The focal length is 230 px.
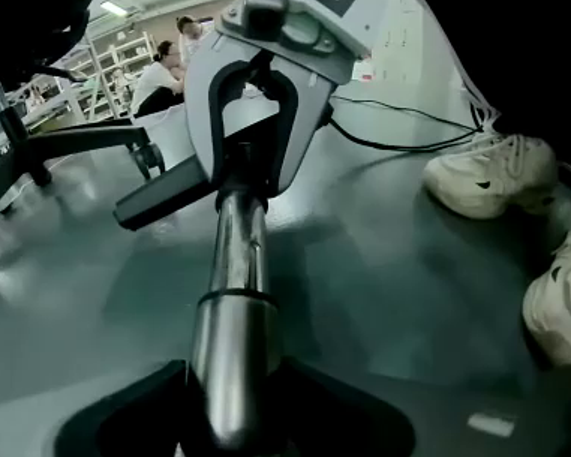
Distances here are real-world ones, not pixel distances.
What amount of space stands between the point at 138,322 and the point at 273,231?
151 mm

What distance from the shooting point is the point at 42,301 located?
14.7 centimetres

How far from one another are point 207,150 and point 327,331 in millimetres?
154

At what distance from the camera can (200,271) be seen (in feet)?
0.604

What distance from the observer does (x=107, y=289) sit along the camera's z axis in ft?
0.545

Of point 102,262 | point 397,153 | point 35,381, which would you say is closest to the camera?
point 35,381

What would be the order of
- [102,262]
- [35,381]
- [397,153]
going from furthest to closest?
[397,153] > [102,262] > [35,381]

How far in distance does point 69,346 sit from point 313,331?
20.2 centimetres

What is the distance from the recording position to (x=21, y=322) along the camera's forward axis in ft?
0.401

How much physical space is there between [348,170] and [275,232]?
161mm

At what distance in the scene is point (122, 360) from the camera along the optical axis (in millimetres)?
118

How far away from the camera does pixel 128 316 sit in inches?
5.76

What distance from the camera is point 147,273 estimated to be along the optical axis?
183 mm

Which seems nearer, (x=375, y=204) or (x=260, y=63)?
(x=260, y=63)

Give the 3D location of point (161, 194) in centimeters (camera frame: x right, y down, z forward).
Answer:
(-10.5, -3.2, 17.4)

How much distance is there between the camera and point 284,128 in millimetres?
170

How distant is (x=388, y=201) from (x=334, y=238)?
9.3 centimetres

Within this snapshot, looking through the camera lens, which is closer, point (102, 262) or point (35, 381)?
point (35, 381)

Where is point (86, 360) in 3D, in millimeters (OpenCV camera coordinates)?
(-149, 102, 112)

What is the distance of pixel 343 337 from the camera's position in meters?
0.147

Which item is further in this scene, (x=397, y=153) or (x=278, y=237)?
(x=397, y=153)

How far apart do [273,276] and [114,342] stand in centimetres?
14.1

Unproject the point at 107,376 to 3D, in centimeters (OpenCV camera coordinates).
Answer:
(-12.1, 10.5, 10.6)
